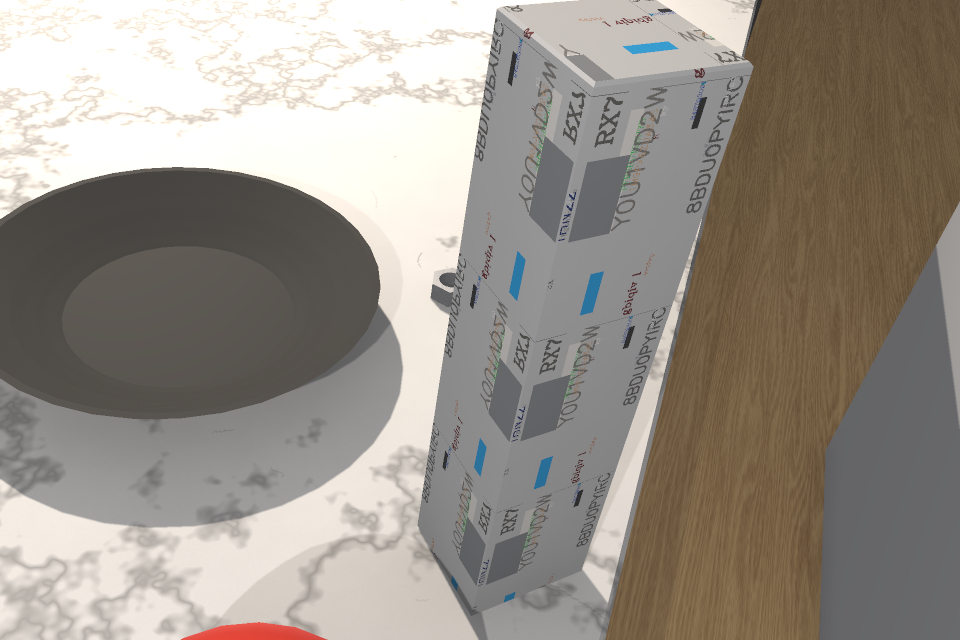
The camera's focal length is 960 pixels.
camera-to-surface at (229, 241) distance: 427 mm.
depth of the box located at (566, 276): 220 mm.
the surface at (451, 272) farther than the surface at (148, 593) by: 134 mm.
depth reading for the plate located at (178, 292): 399 mm.
foreground pick, the surface at (458, 425) vs the surface at (686, 137): The surface at (686, 137).
lens-to-surface at (95, 76) distance: 537 mm.
camera depth of the surface at (32, 135): 482 mm.
the box located at (566, 276) to the plate located at (178, 292) dist: 230 mm.
